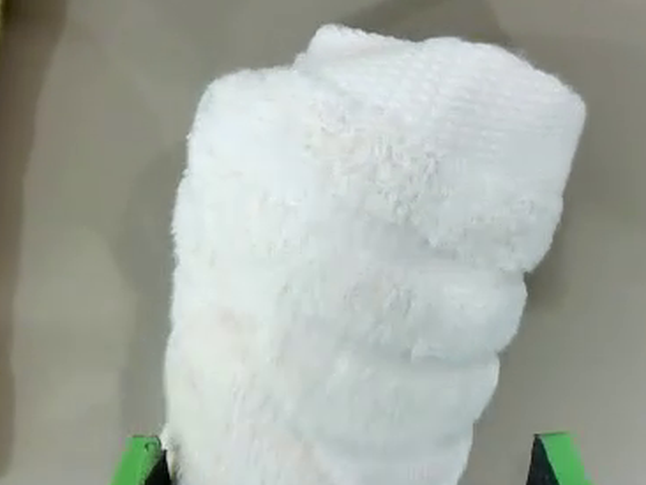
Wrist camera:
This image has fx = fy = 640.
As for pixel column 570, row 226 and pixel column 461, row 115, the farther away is pixel column 570, row 226.
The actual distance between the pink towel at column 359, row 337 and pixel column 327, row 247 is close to 1.7 cm.
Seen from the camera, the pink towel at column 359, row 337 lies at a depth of 10.8 cm.
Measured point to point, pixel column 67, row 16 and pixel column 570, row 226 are 15.5 cm apart.
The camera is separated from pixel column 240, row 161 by 10.6 cm.
